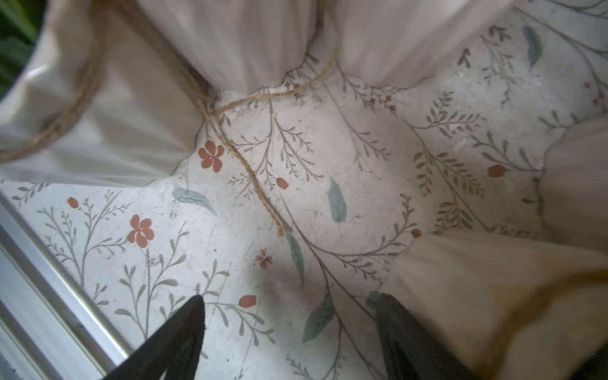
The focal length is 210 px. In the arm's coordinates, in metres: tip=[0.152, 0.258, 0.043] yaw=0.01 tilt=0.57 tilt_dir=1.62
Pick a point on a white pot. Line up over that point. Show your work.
White pot: at (129, 140)
Going straight down, the gripper lands at: (299, 281)
Gap right in the image ~ -0.075 m
Gap up in the image ~ 0.070 m
Image right, in the arm's axes = (cos(yaw), sin(yaw)) = (cos(0.01), sin(0.01)) = (1.000, 0.010)
Image up, in the arm's axes = (-sin(yaw), cos(yaw)) = (-0.010, 1.000)
Move = gap right * image right + gap up * image up = -0.075 * (1.000, 0.010) + 0.070 * (-0.010, 1.000) = (-0.076, 0.069) m
New position = tip + move = (0.152, 0.258) + (-0.076, 0.069) = (0.076, 0.327) m
Distance to move = sqrt((-0.076)**2 + 0.069**2) = 0.103 m
Lined up before the move (within 0.02 m)? 0.103 >= 0.02, so no
